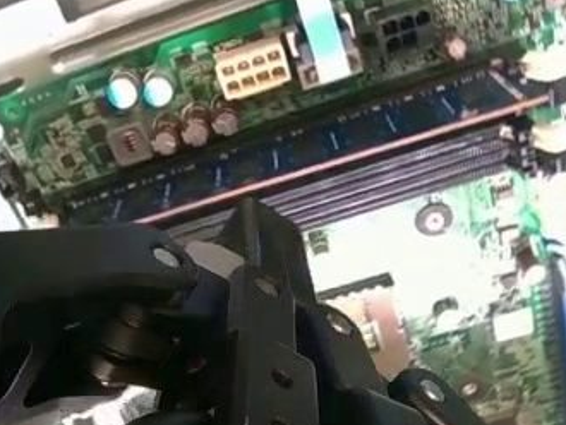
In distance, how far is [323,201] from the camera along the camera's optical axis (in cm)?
20.7

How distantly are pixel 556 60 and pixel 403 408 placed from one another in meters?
0.119

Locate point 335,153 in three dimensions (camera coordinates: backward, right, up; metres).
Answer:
(-0.174, 0.013, 0.015)

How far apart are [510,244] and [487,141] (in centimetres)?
4.2

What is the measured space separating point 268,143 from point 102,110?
49mm

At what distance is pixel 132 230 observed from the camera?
11.1 cm

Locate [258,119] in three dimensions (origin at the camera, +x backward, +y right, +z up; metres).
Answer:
(-0.198, -0.007, 0.027)

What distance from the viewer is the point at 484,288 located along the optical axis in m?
0.234

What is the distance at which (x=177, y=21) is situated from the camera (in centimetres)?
19.4

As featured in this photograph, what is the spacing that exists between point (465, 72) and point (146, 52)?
0.286 feet

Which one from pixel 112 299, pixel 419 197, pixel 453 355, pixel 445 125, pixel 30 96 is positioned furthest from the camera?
pixel 453 355

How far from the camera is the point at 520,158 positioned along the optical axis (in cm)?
19.6

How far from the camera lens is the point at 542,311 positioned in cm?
24.1

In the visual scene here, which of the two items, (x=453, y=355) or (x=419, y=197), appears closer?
(x=419, y=197)

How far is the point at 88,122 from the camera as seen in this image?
19.5 cm

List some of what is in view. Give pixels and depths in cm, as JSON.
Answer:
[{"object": "ram", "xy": [289, 146], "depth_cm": 18.4}]

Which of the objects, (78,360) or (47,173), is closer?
(78,360)

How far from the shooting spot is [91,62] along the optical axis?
0.193 m
